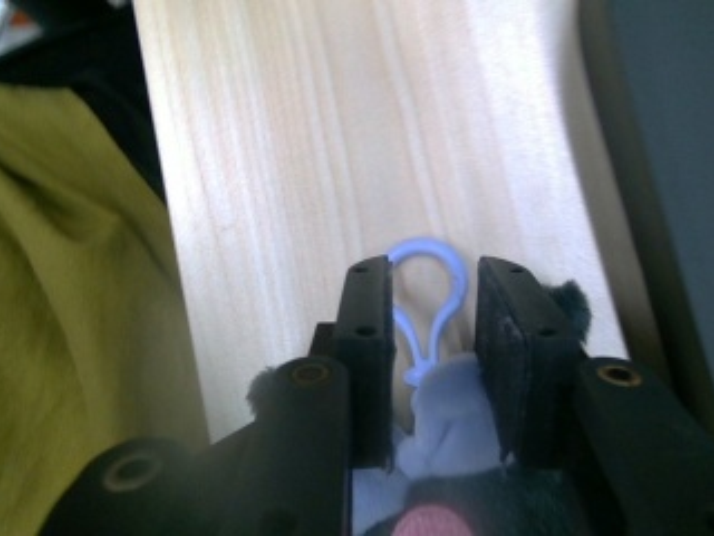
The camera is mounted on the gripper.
Quick one: the yellow-green garment located at x=34, y=278 or the small plush keychain located at x=449, y=427, which is farther out from the camera?
The yellow-green garment.
From the camera's point of view, how much farther is the point at x=134, y=385 than the point at x=485, y=487?
12.2 cm.
How much more remote from the camera is the point at x=65, y=467 than the point at x=454, y=50?
6.9 cm.
what's the real distance the small plush keychain located at x=449, y=427 to the point at x=485, y=487
1.2 cm.
Checking: how far is the point at x=505, y=235 from my camera right now?
13.8 cm.
In this picture, how far from the camera is the point at x=224, y=425?
15.5 cm.
is the point at x=266, y=190 closer than 8 cm to the camera
(yes/no)
No.
